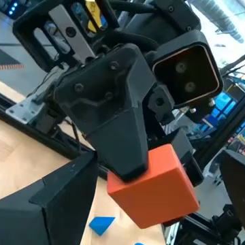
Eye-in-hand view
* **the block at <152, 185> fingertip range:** 2.2 cm
